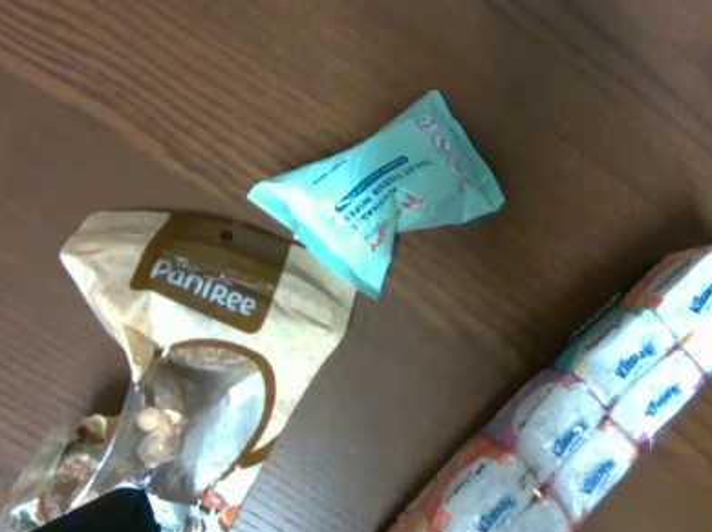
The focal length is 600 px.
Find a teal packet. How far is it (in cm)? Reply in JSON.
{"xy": [407, 183], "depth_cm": 32.6}
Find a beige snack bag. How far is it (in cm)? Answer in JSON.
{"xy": [220, 306], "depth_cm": 31.0}
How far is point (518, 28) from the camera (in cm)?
38.6
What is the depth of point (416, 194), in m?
0.328
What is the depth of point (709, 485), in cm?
39.4
